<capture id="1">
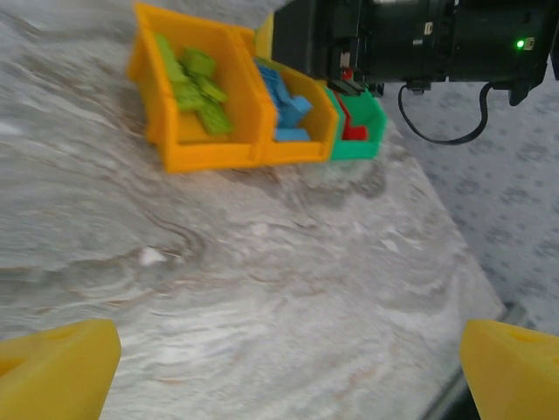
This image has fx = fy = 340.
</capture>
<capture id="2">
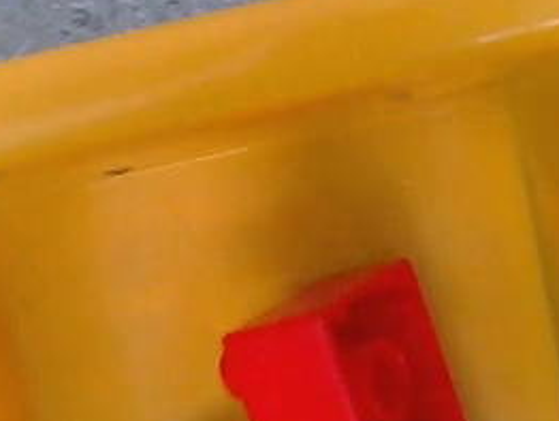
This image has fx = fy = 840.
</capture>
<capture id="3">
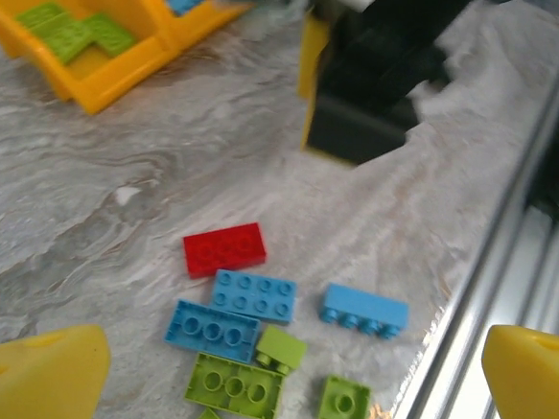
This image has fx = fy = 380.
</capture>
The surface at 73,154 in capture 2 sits 79 millimetres from the camera.
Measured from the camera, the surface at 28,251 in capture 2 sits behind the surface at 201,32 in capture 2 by 76 millimetres.
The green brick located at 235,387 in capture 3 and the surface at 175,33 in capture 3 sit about 342 millimetres from each other.
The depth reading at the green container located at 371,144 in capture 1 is 555 millimetres.
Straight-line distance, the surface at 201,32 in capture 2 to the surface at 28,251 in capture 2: 89 millimetres.
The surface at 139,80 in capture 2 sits 76 millimetres from the camera.
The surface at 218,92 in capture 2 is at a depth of 76 millimetres.
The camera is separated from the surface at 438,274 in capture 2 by 150 millimetres.
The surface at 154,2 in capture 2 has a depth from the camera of 153 millimetres.
